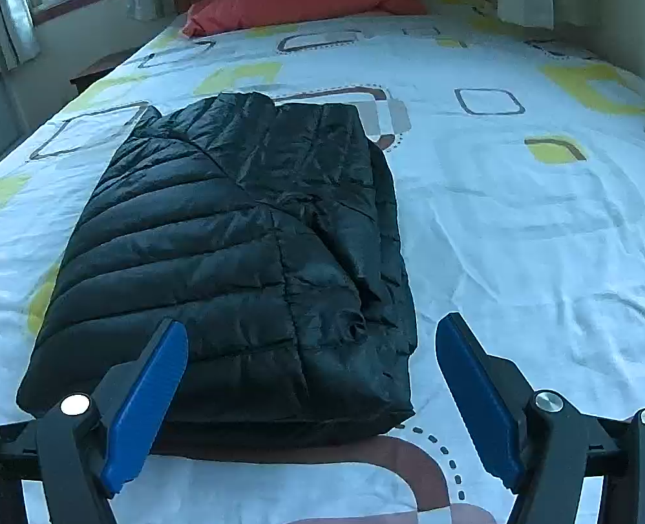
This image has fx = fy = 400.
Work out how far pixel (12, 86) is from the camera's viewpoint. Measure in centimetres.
178.0 centimetres
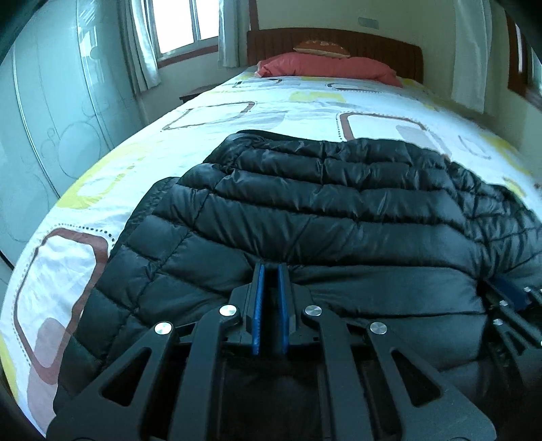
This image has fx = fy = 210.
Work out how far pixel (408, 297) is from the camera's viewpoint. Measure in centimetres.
9.0 centimetres
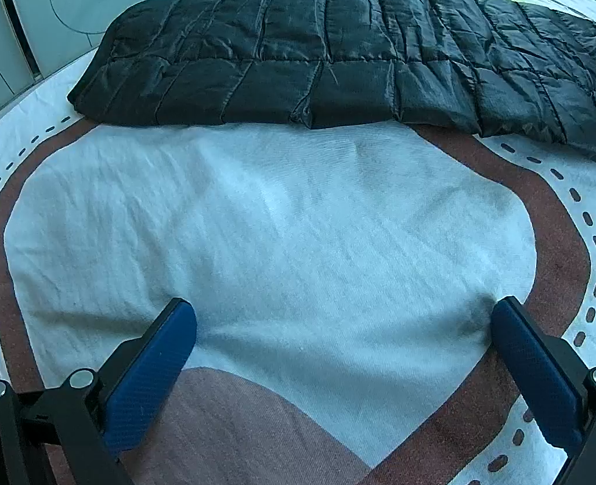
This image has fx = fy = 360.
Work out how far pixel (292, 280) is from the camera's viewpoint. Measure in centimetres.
11.9 centimetres
